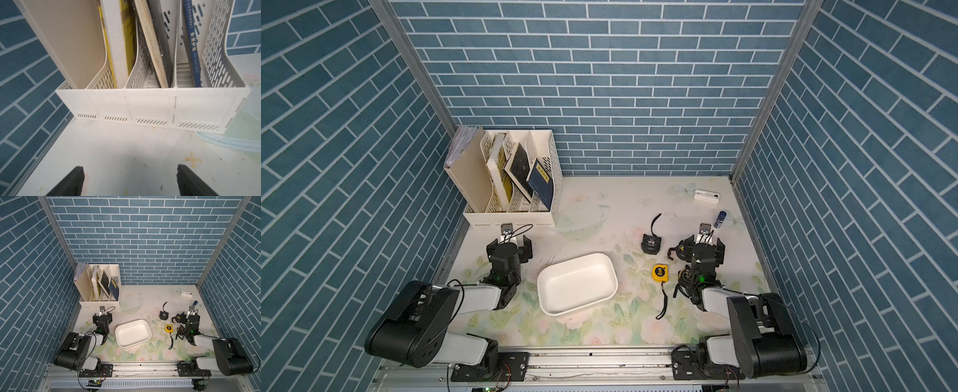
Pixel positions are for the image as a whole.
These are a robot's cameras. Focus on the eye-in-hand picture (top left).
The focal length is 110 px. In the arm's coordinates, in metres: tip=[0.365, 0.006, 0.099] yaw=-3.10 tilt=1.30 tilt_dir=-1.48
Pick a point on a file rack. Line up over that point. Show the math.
File rack: at (146, 105)
Spot straight below the gripper: (141, 191)
Gap right in the picture ≈ 0.022 m
Gap up in the picture ≈ 0.103 m
Picture right, in the arm's axes = (cos(yaw), sin(yaw)) = (cos(-3.10), sin(-3.10)) = (-0.999, -0.042)
Picture up, in the arm's axes = (-sin(yaw), cos(yaw)) = (0.042, -0.999)
Move = gap right * picture right + gap up * picture up = 0.022 * (-0.999, -0.042) + 0.103 * (0.042, -0.999) = (-0.018, -0.104) m
Target = tip + move = (0.365, 0.006) + (-0.018, -0.104) = (0.347, -0.098) m
Distance to move = sqrt((-0.018)^2 + (-0.104)^2) = 0.106 m
Lined up to begin with (within 0.02 m)? 0.106 >= 0.02, so no
